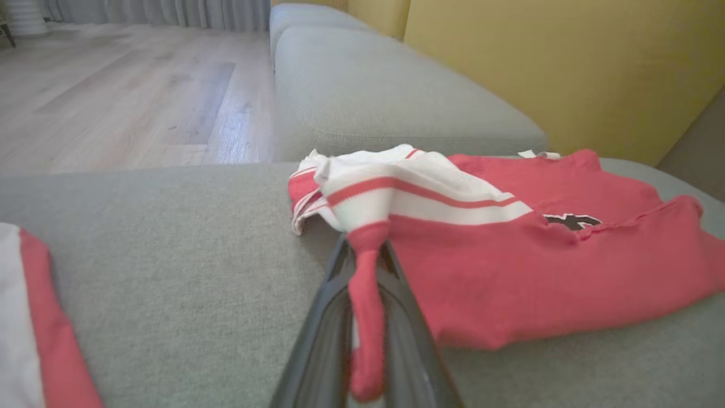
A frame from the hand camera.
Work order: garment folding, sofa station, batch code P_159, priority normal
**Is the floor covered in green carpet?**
No, it's wood-look planks.

**Can you tell if the point at (566, 68) is more than 10 inches away from the camera? Answer yes or no.**
yes

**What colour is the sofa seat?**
Grey

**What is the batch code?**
P_159

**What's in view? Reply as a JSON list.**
["red and white garment", "another red and white cloth at the left edge", "grey sofa seat", "yellow cushions", "gripper", "wooden floor", "grey curtain"]

